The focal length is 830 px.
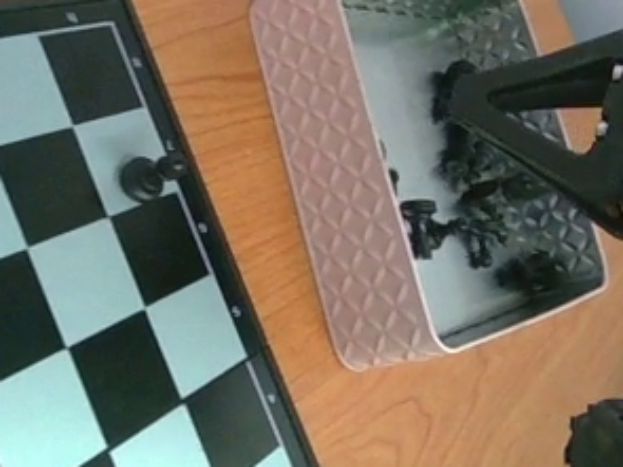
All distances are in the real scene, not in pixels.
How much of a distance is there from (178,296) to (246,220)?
63mm

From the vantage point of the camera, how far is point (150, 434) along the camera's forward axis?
258 millimetres

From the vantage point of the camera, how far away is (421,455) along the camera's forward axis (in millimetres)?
378

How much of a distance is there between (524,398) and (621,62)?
0.729 feet

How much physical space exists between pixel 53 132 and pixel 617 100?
0.609 feet

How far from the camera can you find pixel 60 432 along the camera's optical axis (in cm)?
23.6

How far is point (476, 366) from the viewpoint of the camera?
425 mm

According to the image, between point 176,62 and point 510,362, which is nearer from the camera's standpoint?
point 176,62

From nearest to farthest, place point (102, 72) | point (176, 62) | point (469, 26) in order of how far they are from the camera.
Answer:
point (102, 72)
point (176, 62)
point (469, 26)

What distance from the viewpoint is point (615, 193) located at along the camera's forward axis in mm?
270

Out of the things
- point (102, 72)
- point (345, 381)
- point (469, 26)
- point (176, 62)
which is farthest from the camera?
point (469, 26)

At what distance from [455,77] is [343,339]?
0.18 metres

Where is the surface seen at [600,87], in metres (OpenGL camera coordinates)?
(0.103, 0.052, -0.297)

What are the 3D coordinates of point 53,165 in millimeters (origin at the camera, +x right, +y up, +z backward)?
(-80, 21, -253)

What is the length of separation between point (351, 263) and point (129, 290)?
0.11 metres

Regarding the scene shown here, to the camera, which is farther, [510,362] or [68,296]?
[510,362]

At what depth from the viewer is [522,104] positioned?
31.2cm

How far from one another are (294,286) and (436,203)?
119 millimetres

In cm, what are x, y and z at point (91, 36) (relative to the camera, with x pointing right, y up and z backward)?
(-7.5, 6.7, -27.4)

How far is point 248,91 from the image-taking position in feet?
1.15

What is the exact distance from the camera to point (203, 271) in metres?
0.29

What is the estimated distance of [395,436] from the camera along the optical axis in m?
0.37

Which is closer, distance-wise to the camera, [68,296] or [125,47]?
[68,296]
